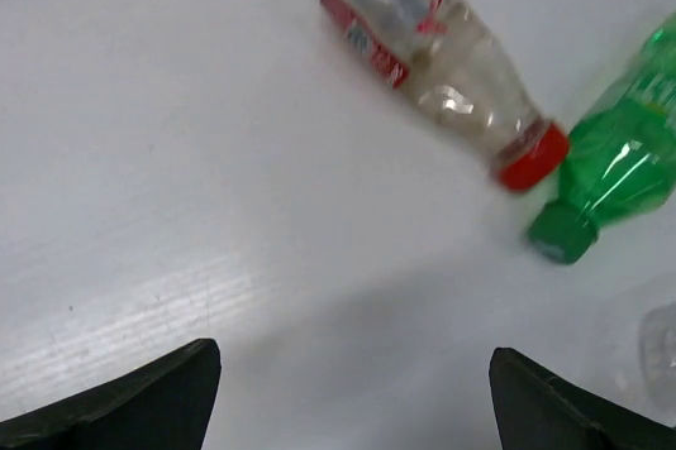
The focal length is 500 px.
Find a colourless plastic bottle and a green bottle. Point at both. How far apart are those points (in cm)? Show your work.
Colourless plastic bottle: pixel (420, 39), depth ~ 23.9 cm
Green bottle: pixel (638, 143), depth ~ 24.0 cm
Difference across the image ~ 11.7 cm
Depth difference = 24.0 - 23.9 = 0.1 cm
Total distance = sqrt(difference across the image**2 + depth difference**2) = sqrt(11.7**2 + 0.1**2) = 11.7 cm
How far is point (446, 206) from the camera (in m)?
0.276
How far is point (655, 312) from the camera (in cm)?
29.6
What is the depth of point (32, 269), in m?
0.239
